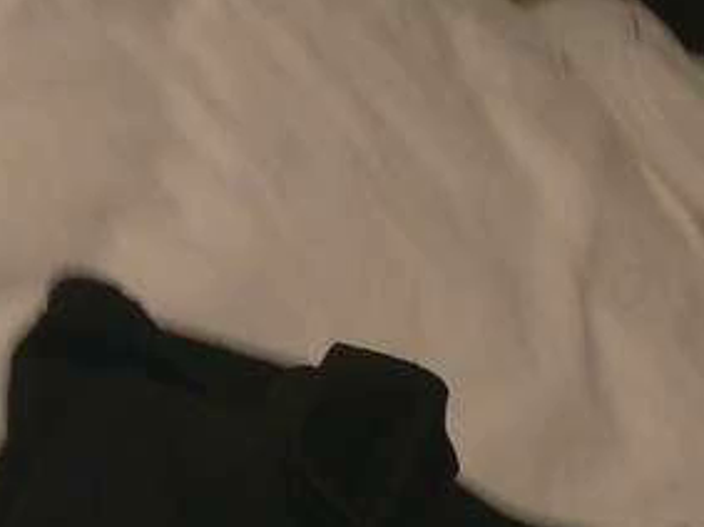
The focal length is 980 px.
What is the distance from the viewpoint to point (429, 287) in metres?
0.510

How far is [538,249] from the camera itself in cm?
62.9

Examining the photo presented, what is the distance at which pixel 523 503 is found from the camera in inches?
16.40

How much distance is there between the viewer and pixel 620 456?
495 millimetres

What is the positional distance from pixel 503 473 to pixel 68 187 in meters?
0.218

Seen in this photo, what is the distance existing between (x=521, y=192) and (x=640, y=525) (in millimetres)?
300

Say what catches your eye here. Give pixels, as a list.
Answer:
- black T-shirt [369, 441]

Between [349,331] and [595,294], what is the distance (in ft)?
0.794

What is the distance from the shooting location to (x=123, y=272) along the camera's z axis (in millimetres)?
370

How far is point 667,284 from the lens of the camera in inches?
27.51

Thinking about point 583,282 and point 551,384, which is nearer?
point 551,384

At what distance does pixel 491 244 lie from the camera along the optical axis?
0.596 meters

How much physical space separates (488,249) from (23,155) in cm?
29.9

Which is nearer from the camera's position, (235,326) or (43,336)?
(43,336)

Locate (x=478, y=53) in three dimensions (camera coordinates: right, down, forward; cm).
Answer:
(12.4, -20.5, 99.4)

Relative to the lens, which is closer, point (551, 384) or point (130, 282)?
point (130, 282)

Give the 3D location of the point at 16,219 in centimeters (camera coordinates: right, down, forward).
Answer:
(-12.0, -1.5, 34.9)

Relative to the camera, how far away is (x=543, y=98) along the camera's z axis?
94.5 cm
